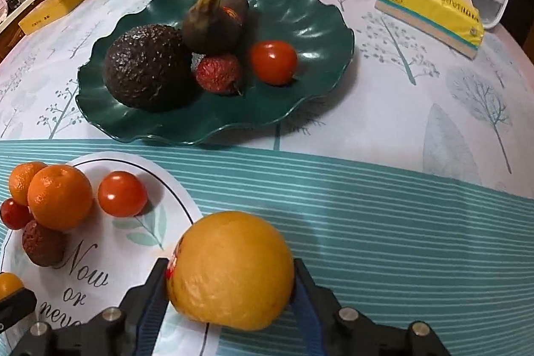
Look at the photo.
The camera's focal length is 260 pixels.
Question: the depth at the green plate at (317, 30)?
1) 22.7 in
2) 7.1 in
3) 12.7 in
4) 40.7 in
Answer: 2

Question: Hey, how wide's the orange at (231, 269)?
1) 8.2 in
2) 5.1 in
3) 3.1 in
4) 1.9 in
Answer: 4

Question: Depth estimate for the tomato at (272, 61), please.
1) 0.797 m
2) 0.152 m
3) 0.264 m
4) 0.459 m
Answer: 2

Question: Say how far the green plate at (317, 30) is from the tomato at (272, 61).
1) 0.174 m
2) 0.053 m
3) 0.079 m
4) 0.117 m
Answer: 3

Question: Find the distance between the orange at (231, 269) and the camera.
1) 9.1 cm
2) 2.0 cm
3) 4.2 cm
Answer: 1

